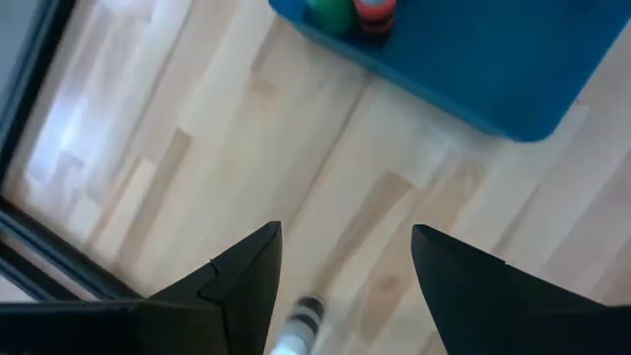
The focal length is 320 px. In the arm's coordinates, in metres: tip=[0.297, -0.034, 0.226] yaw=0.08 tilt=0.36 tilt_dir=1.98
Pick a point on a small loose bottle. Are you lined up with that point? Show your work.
Small loose bottle: pixel (299, 330)
Going straight down, the gripper lands at: (355, 197)
Gap right in the image ≈ -0.049 m
Gap up in the image ≈ -0.111 m
Image right, in the arm's axes = (cos(yaw), sin(yaw)) = (cos(0.08), sin(0.08)) = (0.997, 0.080)
Image up, in the arm's axes = (-sin(yaw), cos(yaw)) = (-0.080, 0.997)
Move = gap right × image right + gap up × image up = -0.049 × (0.997, 0.080) + (-0.111) × (-0.080, 0.997) = (-0.040, -0.115) m
Goal = tip + move = (0.297, -0.034) + (-0.040, -0.115) = (0.257, -0.149) m
Distance to move = √((-0.040)² + (-0.115)²) = 0.122 m
Lined up (within 0.02 m)? 0.122 ≥ 0.02, so no
